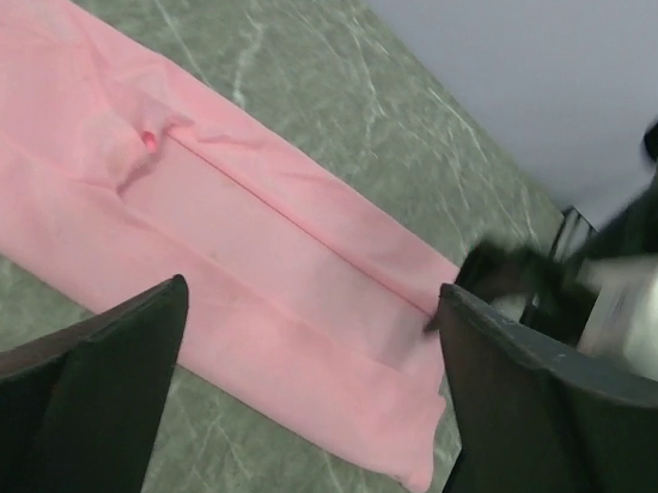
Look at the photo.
### Check which of point (322,17) and point (488,267) is farther from the camera.
Looks like point (322,17).

### How far does point (432,245) lie from the point of view of this shot (cm)?
The camera is 58.0 centimetres from point (432,245).

### Is point (460,300) nearer the camera than point (169,455) is?
yes

